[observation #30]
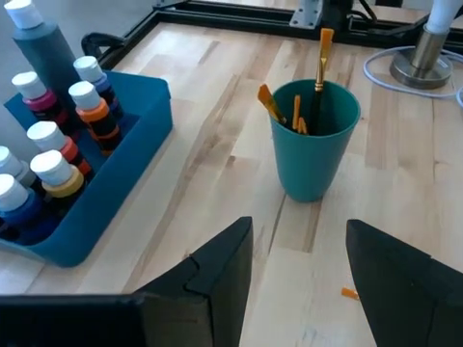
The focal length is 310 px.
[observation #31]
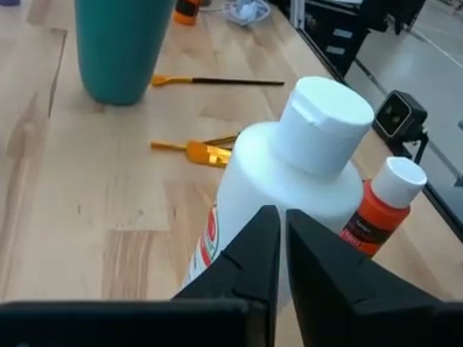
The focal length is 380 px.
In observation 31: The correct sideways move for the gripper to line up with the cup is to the left.
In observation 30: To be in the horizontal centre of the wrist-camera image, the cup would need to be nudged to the left.
